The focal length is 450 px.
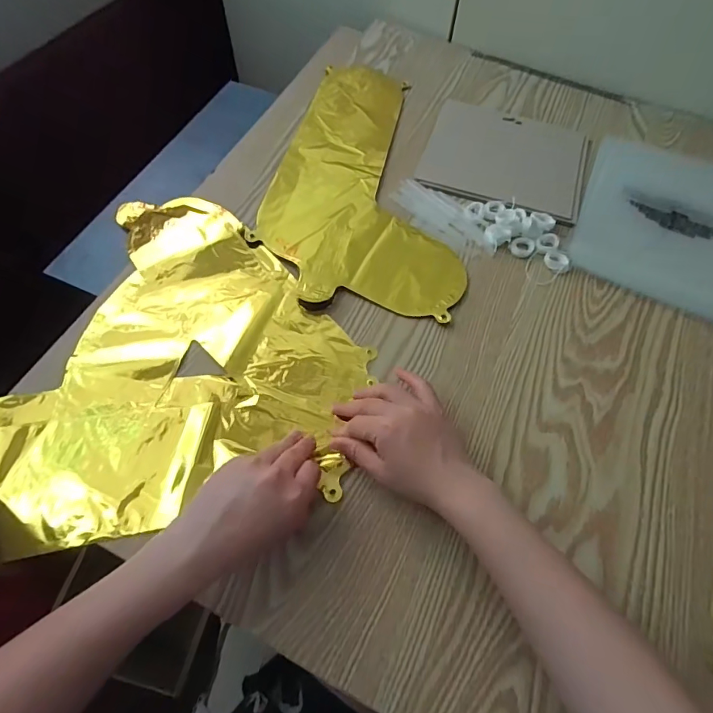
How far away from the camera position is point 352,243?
0.51 metres

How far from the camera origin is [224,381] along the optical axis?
432 mm

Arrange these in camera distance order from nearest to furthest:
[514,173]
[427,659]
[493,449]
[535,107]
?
[427,659] < [493,449] < [514,173] < [535,107]

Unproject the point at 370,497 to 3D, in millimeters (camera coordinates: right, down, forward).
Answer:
(12, 118, 390)

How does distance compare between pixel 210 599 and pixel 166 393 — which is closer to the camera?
pixel 210 599

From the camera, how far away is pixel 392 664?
1.115 feet

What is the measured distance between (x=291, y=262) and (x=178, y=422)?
20.3 cm

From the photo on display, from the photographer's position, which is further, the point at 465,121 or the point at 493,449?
the point at 465,121

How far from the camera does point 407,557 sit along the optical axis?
37.3 cm

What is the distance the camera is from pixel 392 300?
0.48 meters

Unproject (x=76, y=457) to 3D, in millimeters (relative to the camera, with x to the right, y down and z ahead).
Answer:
(-244, 86, 396)

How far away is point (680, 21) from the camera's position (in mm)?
622

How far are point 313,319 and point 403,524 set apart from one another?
215 millimetres

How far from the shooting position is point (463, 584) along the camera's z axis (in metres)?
0.36

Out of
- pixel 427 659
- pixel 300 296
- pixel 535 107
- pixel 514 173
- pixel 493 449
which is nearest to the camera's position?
pixel 427 659

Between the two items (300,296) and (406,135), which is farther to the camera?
(406,135)

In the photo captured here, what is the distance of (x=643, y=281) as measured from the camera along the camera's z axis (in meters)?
0.51

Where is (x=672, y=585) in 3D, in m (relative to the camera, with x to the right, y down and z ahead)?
(0.252, 0.182, 0.372)

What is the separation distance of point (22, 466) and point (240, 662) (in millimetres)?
390

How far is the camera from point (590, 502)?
0.40 meters

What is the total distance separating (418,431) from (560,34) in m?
0.69

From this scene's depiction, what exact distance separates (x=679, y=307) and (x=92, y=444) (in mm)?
604

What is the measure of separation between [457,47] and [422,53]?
6.2 cm
